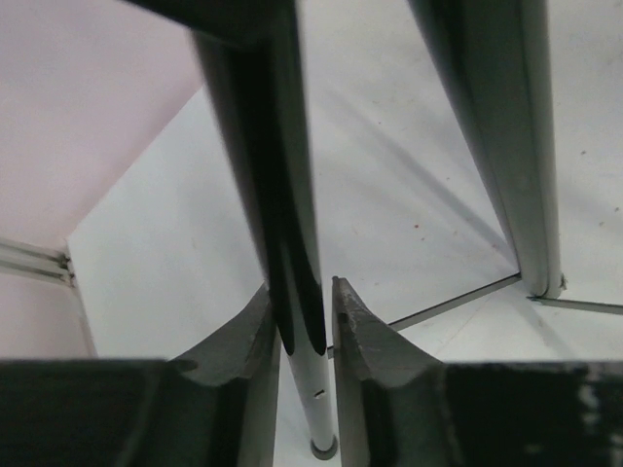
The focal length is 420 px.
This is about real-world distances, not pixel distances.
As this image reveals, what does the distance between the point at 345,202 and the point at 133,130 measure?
1.010ft

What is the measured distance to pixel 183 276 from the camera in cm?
41.7

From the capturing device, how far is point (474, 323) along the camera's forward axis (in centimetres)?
26.8

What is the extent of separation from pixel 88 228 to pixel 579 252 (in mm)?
528

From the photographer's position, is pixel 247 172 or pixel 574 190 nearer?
pixel 247 172

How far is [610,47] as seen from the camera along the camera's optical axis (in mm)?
277

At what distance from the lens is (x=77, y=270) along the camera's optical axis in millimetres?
515

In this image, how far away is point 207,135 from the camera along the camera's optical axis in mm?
465

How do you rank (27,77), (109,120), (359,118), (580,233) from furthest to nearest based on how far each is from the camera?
(109,120)
(27,77)
(359,118)
(580,233)

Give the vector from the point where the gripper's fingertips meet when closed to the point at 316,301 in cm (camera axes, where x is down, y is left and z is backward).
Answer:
(-0.3, -0.2, 4.8)

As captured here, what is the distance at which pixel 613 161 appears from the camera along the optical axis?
25.6 cm

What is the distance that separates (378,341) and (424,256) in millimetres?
222

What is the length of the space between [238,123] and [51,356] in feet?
1.76

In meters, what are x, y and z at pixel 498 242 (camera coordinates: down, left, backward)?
(0.006, -0.124, -0.276)

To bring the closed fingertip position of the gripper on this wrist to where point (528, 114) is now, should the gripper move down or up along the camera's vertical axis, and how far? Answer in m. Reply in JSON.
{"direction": "up", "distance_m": 0.043}

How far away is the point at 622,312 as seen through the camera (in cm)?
23.1

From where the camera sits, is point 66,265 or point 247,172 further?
point 66,265

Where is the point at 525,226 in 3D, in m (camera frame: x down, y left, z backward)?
(-0.002, -0.068, -0.131)

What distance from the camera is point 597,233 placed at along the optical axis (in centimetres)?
24.9

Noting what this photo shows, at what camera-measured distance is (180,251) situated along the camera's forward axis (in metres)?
0.43

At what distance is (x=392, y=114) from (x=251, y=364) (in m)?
0.31

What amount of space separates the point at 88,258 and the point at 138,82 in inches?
8.64

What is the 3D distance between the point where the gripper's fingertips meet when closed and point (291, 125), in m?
0.10

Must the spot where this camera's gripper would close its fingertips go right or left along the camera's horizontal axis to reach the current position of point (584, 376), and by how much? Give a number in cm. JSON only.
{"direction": "right", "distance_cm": 2.2}

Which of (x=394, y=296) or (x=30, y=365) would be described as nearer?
(x=30, y=365)

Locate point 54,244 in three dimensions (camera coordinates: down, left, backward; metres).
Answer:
(0.015, 0.345, -0.560)

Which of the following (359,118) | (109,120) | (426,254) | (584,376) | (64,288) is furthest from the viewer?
(64,288)
